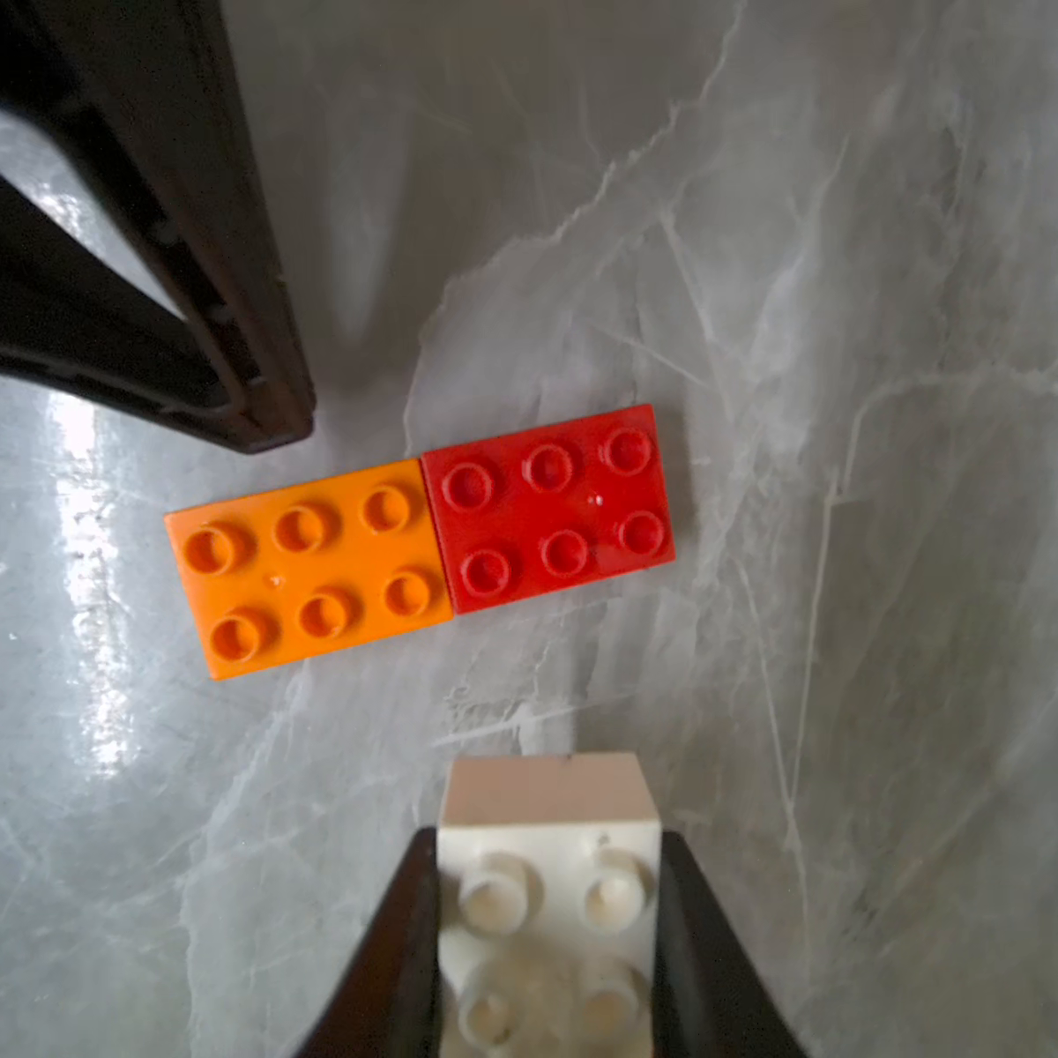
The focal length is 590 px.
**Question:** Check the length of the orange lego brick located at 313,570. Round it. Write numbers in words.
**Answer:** Two inches.

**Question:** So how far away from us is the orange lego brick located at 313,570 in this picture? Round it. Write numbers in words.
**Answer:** Five inches.

